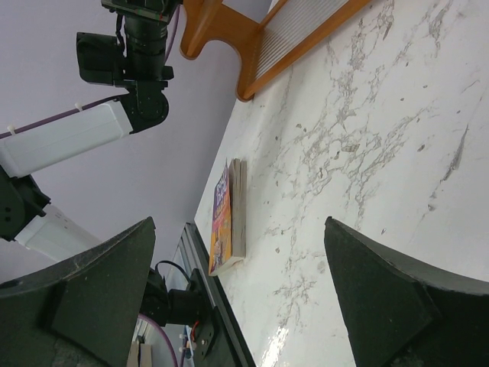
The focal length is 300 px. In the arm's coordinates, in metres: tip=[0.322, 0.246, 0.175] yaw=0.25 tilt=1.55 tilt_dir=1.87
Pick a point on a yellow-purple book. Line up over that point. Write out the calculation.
Yellow-purple book: at (226, 222)
Going straight down, the gripper lands at: (436, 280)
Error right in the image ~ -0.305 m
Error up in the image ~ 0.198 m
Image right, in the arm's axes = (cos(yaw), sin(yaw)) = (cos(0.25), sin(0.25)) = (0.969, 0.247)
Image up, in the arm's axes = (-sin(yaw), cos(yaw)) = (-0.247, 0.969)
Move = error right * image right + error up * image up = -0.305 * (0.969, 0.247) + 0.198 * (-0.247, 0.969) = (-0.344, 0.117) m
Goal = tip + move = (0.322, 0.246) + (-0.344, 0.117) = (-0.022, 0.363) m
Distance to move = sqrt((-0.344)**2 + 0.117**2) = 0.363 m
Lined up before moving (within 0.02 m)? 0.363 >= 0.02, so no
